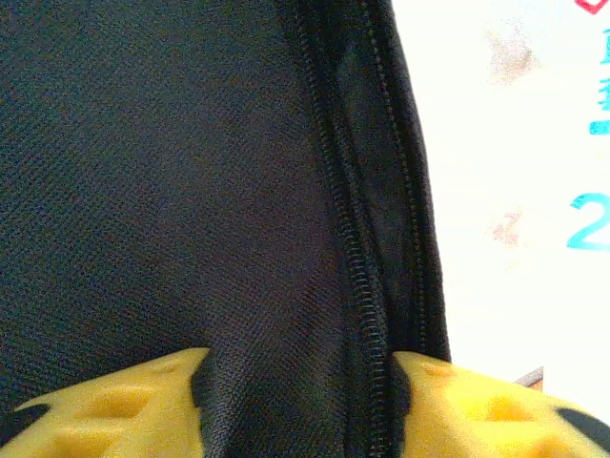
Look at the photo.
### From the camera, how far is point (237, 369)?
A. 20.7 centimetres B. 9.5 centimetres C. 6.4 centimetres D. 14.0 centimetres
B.

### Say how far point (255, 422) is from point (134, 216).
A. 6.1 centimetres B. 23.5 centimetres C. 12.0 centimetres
A.

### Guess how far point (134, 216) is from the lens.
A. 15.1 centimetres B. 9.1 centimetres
B.

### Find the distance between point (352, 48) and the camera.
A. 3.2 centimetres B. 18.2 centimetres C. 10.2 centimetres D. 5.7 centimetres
C.

